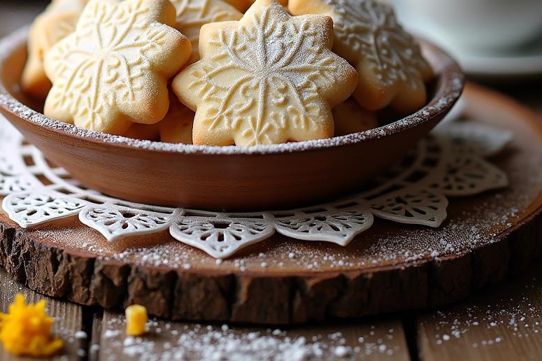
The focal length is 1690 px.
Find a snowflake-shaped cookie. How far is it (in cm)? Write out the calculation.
Pixel: (265, 79)
Edges: (182, 100), (342, 59)
Apparent span = √((342 − 182)² + (100 − 59)²) = 165 px
Physical span ≈ 5.4 cm
Depth = focal length × physical span / apparent span = 1690 × 5.4 / 165 = 55.3 cm
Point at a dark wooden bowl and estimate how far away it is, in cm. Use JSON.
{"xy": [216, 164], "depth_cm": 53.6}
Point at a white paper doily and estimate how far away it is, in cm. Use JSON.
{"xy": [222, 231], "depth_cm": 54.9}
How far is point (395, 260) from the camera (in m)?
0.54
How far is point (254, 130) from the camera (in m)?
0.54
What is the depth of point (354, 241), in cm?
55.3
